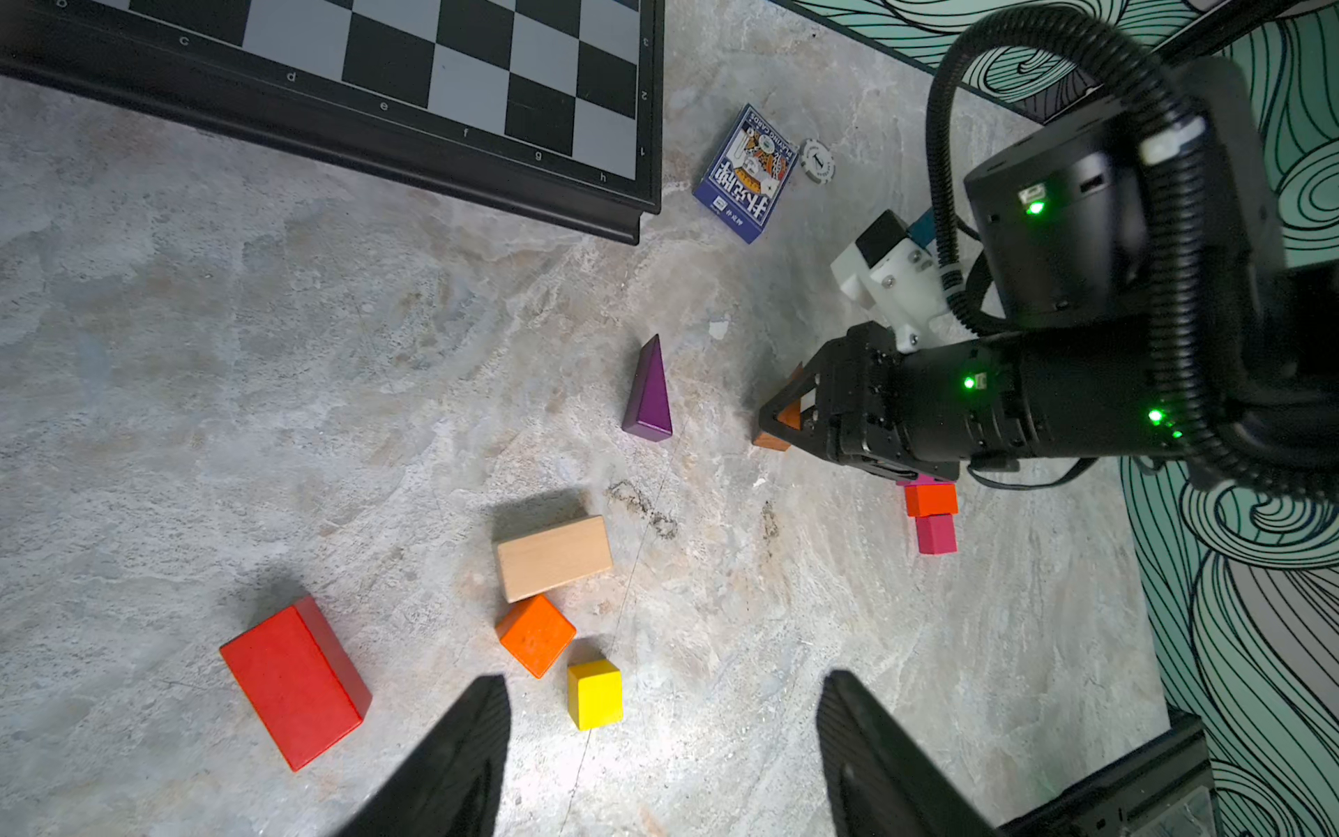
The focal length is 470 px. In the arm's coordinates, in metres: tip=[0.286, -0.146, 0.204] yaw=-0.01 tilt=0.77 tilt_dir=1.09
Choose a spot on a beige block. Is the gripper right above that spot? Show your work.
Beige block: pixel (555, 556)
Spot straight below the gripper: (532, 594)
Offset right in the picture ≈ 0.011 m
Offset up in the picture ≈ 0.017 m
Picture right, in the arm's axes = (cos(yaw), sin(yaw)) = (cos(-0.01), sin(-0.01)) = (1.000, -0.010)
Picture up, in the arm's axes = (-sin(yaw), cos(yaw)) = (0.010, 1.000)
Move = offset right × picture right + offset up × picture up = 0.011 × (1.000, -0.010) + 0.017 × (0.010, 1.000) = (0.011, 0.017) m
Goal = tip + move = (0.286, -0.146) + (0.011, 0.017) = (0.297, -0.129) m
Distance to move = √(0.011² + 0.017²) = 0.02025 m
Lined up (within 0.02 m)? 0.02025 ≥ 0.02, so no
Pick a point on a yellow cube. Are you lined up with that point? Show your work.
Yellow cube: pixel (593, 681)
Spot straight below the gripper: (532, 594)
Offset right in the picture ≈ 0.035 m
Offset up in the picture ≈ -0.045 m
Picture right, in the arm's axes = (cos(yaw), sin(yaw)) = (cos(-0.01), sin(-0.01)) = (1.000, -0.010)
Picture up, in the arm's axes = (-sin(yaw), cos(yaw)) = (0.010, 1.000)
Move = offset right × picture right + offset up × picture up = 0.035 × (1.000, -0.010) + (-0.045) × (0.010, 1.000) = (0.035, -0.045) m
Goal = tip + move = (0.286, -0.146) + (0.035, -0.045) = (0.321, -0.191) m
Distance to move = √(0.035² + (-0.045)²) = 0.057 m
Lined up (within 0.02 m)? 0.057 ≥ 0.02, so no
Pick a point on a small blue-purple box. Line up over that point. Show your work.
Small blue-purple box: pixel (741, 184)
Spot straight below the gripper: (532, 594)
Offset right in the picture ≈ 0.142 m
Offset up in the picture ≈ 0.271 m
Picture right, in the arm's axes = (cos(yaw), sin(yaw)) = (cos(-0.01), sin(-0.01)) = (1.000, -0.010)
Picture up, in the arm's axes = (-sin(yaw), cos(yaw)) = (0.010, 1.000)
Move = offset right × picture right + offset up × picture up = 0.142 × (1.000, -0.010) + 0.271 × (0.010, 1.000) = (0.145, 0.270) m
Goal = tip + move = (0.286, -0.146) + (0.145, 0.270) = (0.431, 0.124) m
Distance to move = √(0.145² + 0.270²) = 0.306 m
Lined up before the move (within 0.02 m)? 0.306 ≥ 0.02, so no
